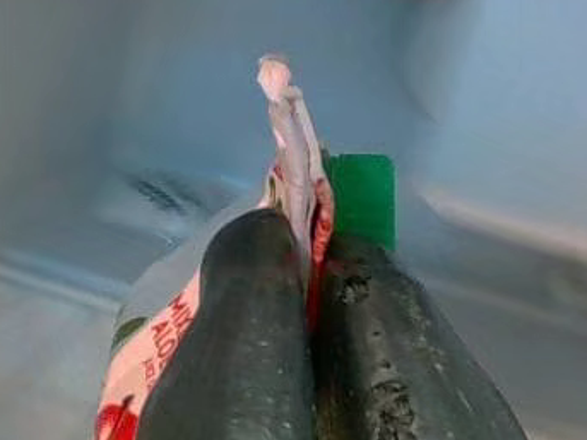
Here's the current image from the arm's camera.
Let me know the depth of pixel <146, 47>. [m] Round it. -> 0.41
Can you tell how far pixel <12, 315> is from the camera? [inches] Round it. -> 11
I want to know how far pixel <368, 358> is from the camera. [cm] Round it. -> 7
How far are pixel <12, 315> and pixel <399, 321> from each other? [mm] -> 237
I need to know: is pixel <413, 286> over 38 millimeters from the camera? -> yes
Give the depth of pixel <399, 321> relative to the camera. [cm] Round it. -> 7
